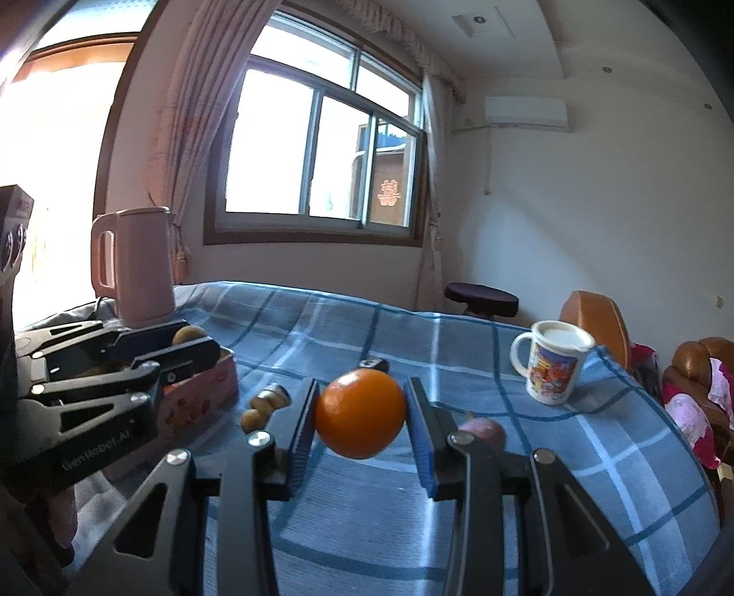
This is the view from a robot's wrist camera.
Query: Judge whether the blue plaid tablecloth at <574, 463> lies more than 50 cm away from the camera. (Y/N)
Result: N
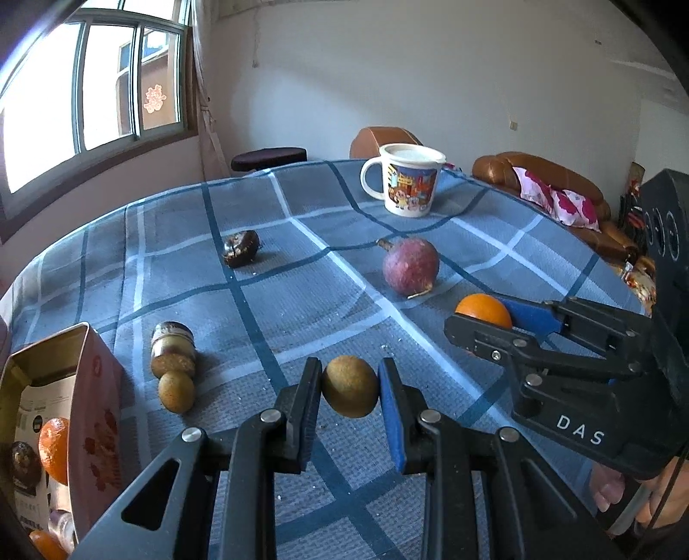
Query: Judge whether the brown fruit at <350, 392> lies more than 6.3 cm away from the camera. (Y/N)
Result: Y
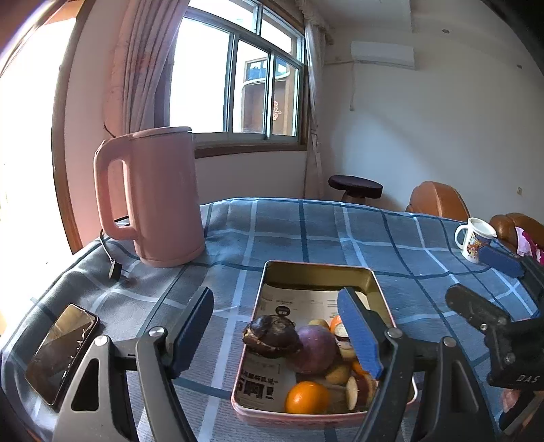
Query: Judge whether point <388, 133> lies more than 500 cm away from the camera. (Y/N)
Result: N
